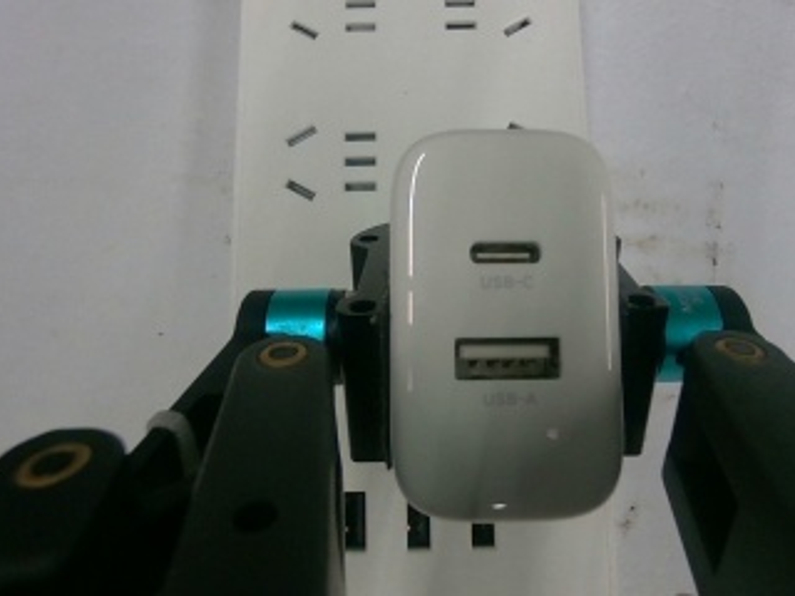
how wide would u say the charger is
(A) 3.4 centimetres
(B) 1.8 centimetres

(A) 3.4 centimetres

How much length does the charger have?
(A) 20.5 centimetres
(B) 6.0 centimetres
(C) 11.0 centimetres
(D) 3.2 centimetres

(B) 6.0 centimetres

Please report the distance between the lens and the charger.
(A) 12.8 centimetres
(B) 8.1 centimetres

(B) 8.1 centimetres

